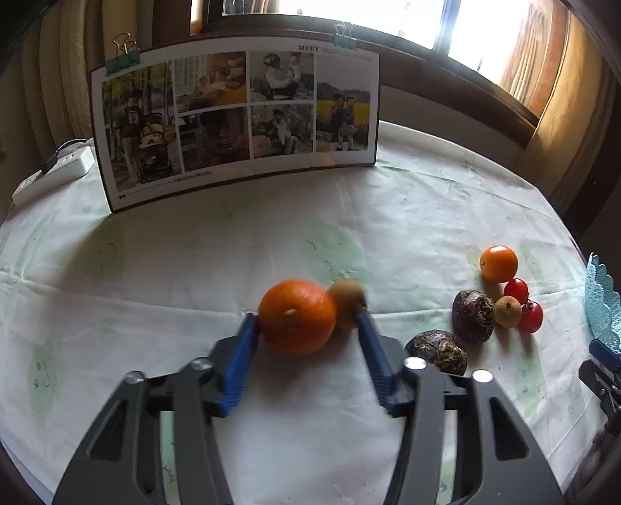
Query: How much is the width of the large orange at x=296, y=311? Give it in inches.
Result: 1.4 in
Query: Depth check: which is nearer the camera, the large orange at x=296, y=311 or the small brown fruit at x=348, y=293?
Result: the large orange
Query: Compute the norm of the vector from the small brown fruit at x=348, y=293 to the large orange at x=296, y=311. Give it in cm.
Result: 3.4 cm
